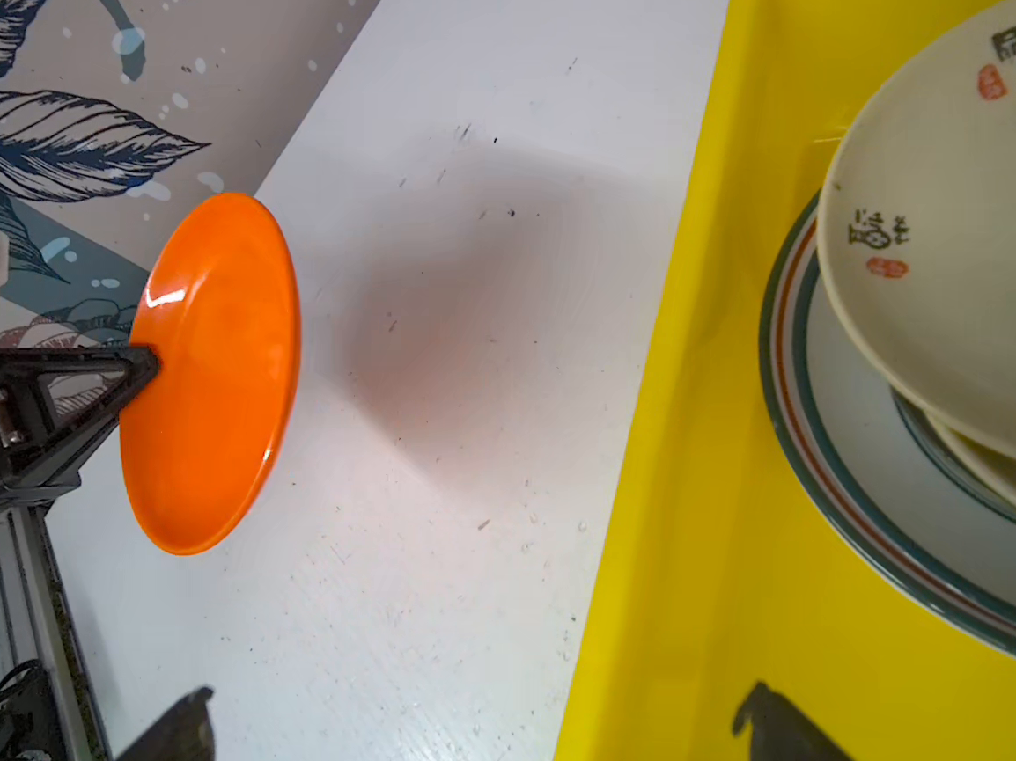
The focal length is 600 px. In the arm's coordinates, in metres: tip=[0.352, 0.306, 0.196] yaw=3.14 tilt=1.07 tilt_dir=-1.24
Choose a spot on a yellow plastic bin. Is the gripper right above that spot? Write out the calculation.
Yellow plastic bin: pixel (673, 413)
Where the gripper would land: (719, 727)
Error right in the picture ≈ 0.021 m (measured in the arm's xy plane; from this camera angle, the point appears left of the landing spot)
Error up in the picture ≈ 0.081 m
Picture right, in the arm's axes = (cos(yaw), sin(yaw)) = (cos(3.14), sin(3.14)) = (-1.000, 0.002)
Picture up, in the arm's axes = (-sin(yaw), cos(yaw)) = (-0.002, -1.000)
Move = error right × picture right + error up × picture up = 0.021 × (-1.000, 0.002) + 0.081 × (-0.002, -1.000) = (-0.021, -0.081) m
Target = tip + move = (0.352, 0.306) + (-0.021, -0.081) = (0.331, 0.225) m
Length of the move = √((-0.021)² + (-0.081)²) = 0.084 m
Lined up (within 0.02 m)? 0.084 ≥ 0.02, so no
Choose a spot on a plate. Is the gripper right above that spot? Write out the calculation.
Plate: pixel (217, 376)
Where the gripper would land: (719, 727)
Error right in the picture ≈ -0.171 m
Error up in the picture ≈ 0.136 m
Picture right, in the arm's axes = (cos(yaw), sin(yaw)) = (cos(3.14), sin(3.14)) = (-1.000, 0.002)
Picture up, in the arm's axes = (-sin(yaw), cos(yaw)) = (-0.002, -1.000)
Move = error right × picture right + error up × picture up = -0.171 × (-1.000, 0.002) + 0.136 × (-0.002, -1.000) = (0.171, -0.136) m
Target = tip + move = (0.352, 0.306) + (0.171, -0.136) = (0.523, 0.170) m
Length of the move = √(0.171² + (-0.136)²) = 0.218 m
Lined up (within 0.02 m)? 0.218 ≥ 0.02, so no
